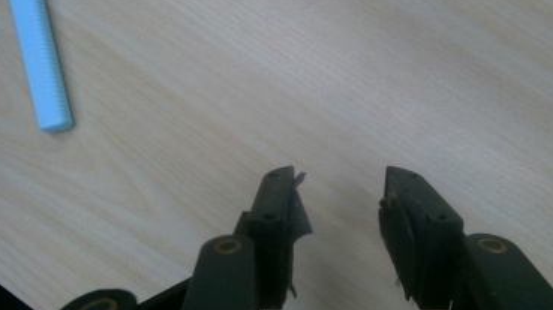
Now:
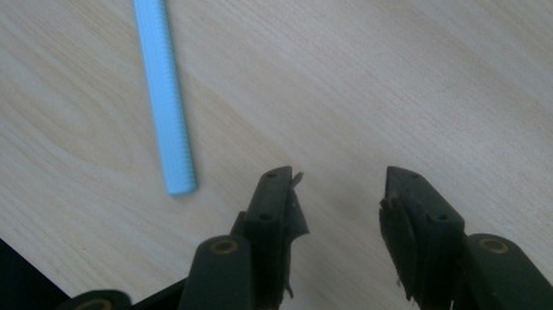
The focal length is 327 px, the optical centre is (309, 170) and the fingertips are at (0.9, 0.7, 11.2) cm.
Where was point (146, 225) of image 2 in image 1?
[28, 166]
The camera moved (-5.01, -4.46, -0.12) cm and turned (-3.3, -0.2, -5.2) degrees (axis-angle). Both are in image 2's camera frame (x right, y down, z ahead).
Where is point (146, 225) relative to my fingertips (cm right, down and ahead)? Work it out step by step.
In image 1: (28, 166)
Lens distortion: small
Corrected for the turn = (28, 166) rotated by (3.3, 0.2, 5.2) degrees = (31, 122)
Parallax in x = 31 − 146 = -115 px
Pixels from centre = 31 − 309 = -278 px
Depth = (focal length × move right − pixels from centre × move ahead) ÷ parallax = (327 × (-5.01) − (-278) × (-0.12)) ÷ (-115) = (-1638.27 − 33.36) ÷ (-115) = -1671.63 ÷ (-115) = 14.5 cm
Right of the camera = (x − centre x) × depth ÷ focal length = (146 − 309) × 14.5 ÷ 327 = -7.2 cm
Down from the camera = (y − centre y) × depth ÷ focal length = (225 − 170) × 14.5 ÷ 327 = 2.4 cm
Offset = (right, down, depth) − fingertips = (-7.2, 2.4, 14.5) − (0.9, 0.7, 11.2) = (-8.1, 1.7, 3.3) cm
Would the fingertips close on that exact spot? no
